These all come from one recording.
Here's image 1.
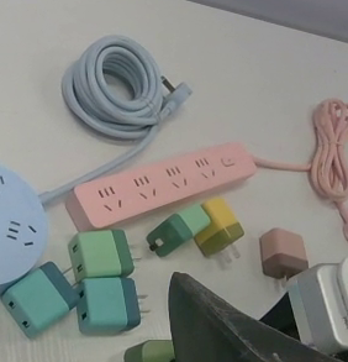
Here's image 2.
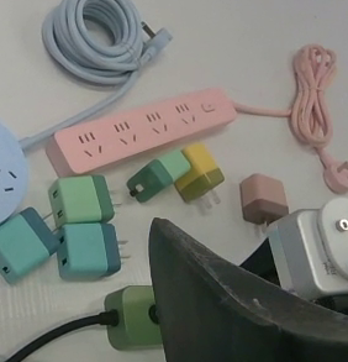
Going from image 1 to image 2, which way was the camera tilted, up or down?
Down

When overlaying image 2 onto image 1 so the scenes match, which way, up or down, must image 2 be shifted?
Down

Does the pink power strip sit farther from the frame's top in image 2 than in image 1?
No

